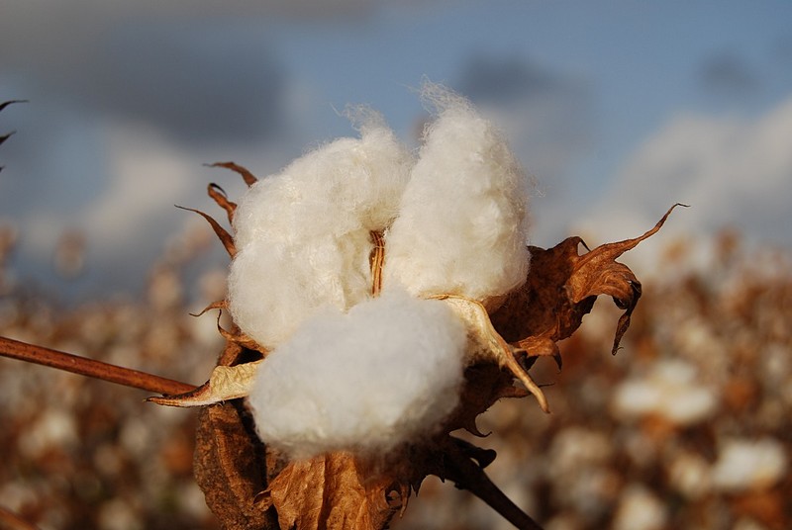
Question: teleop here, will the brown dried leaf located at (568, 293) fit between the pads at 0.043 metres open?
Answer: yes

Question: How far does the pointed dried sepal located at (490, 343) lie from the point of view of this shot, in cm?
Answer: about 22.5 centimetres

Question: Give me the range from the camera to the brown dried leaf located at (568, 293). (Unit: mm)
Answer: about 239 millimetres

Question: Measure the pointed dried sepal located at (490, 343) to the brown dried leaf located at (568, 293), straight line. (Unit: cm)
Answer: about 2.2 centimetres

